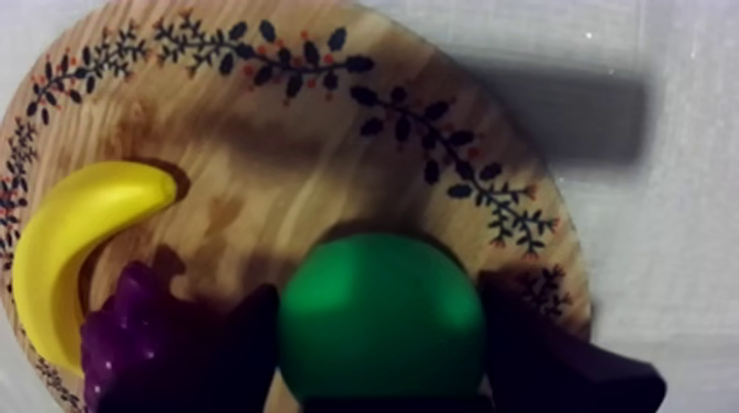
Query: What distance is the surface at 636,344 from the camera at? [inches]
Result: 6.2 inches.
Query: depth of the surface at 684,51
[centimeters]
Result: 11.9 centimeters.
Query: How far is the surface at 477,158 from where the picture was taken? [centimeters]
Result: 13.4 centimeters.
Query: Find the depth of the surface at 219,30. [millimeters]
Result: 132 millimeters.
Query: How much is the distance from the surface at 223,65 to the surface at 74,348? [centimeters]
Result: 16.8 centimeters.
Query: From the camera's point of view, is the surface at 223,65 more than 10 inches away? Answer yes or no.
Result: No.
